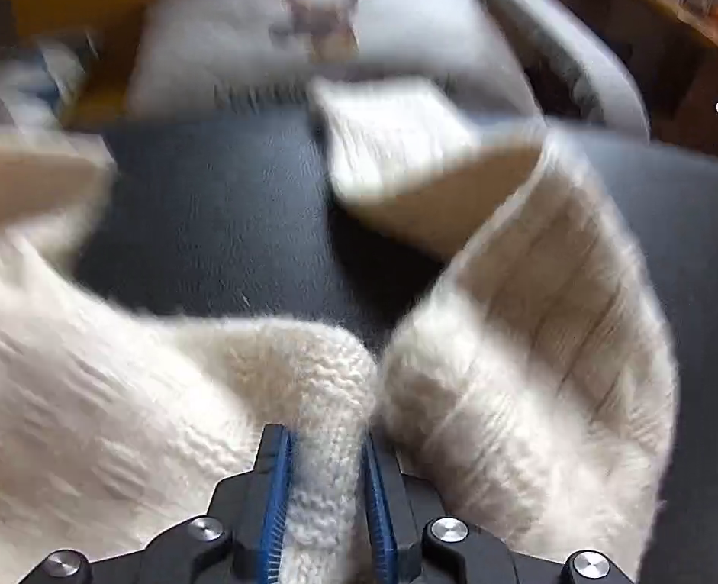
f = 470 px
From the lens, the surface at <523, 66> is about 21in away.
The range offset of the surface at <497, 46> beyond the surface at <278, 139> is 11in.
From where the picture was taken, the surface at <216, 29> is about 19in away.
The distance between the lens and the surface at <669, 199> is 10in.
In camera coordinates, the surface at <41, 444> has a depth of 5in.
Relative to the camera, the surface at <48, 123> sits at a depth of 19in.
